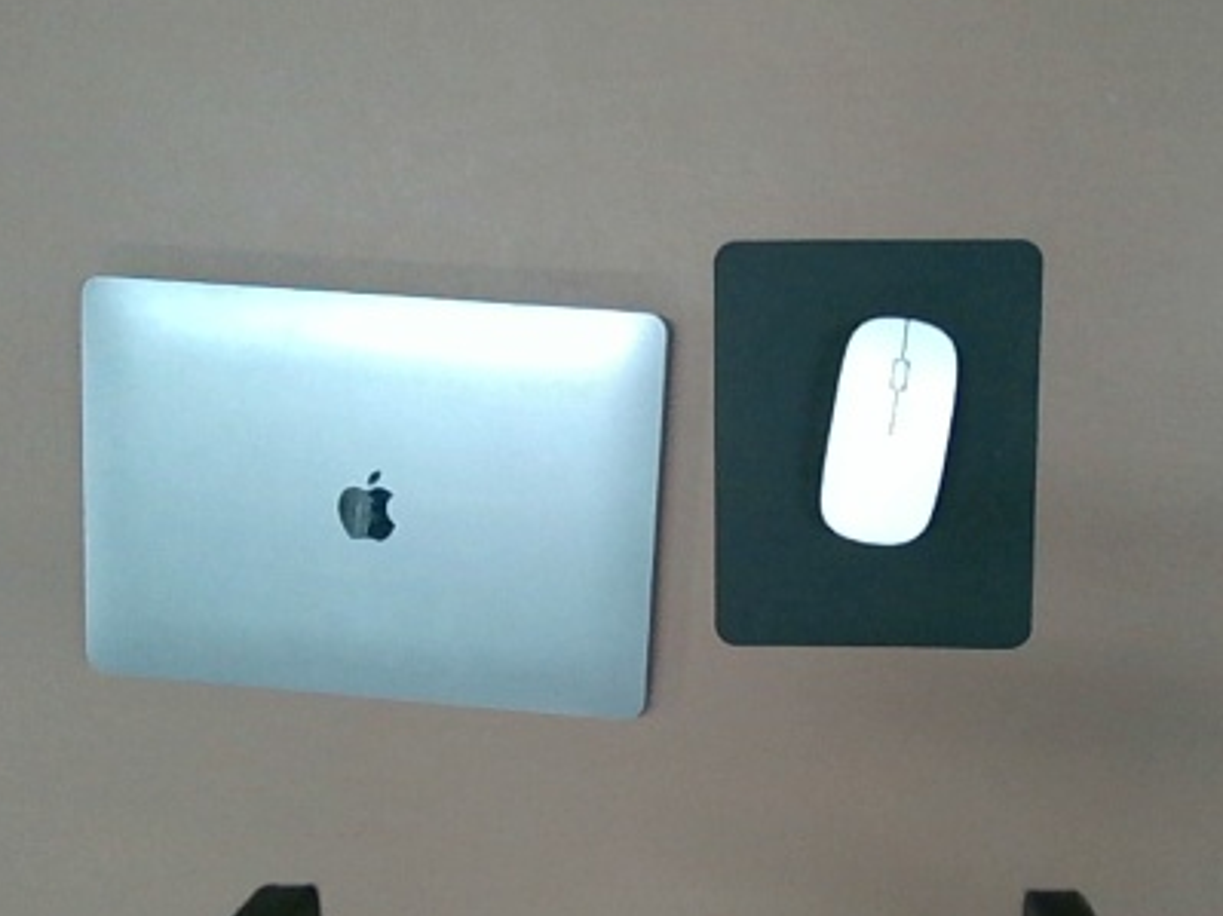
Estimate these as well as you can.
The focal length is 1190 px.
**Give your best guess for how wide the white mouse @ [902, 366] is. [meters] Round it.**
0.06 meters

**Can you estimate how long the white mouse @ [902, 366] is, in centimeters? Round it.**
11 centimeters

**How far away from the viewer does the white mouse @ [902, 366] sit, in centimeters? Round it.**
58 centimeters

